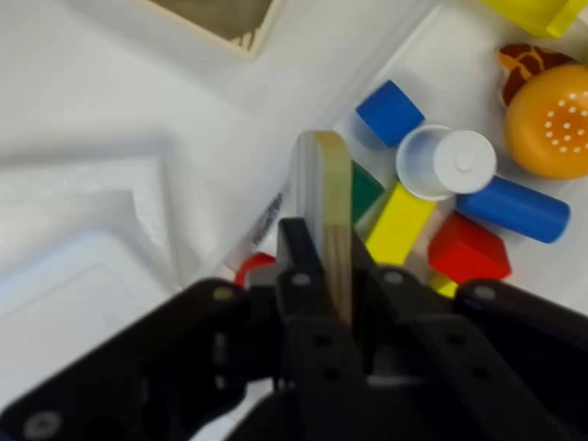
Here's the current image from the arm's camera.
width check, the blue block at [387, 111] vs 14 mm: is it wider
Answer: yes
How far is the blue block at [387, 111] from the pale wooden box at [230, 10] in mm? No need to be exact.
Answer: 121
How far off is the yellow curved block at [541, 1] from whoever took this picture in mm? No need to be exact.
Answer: 323
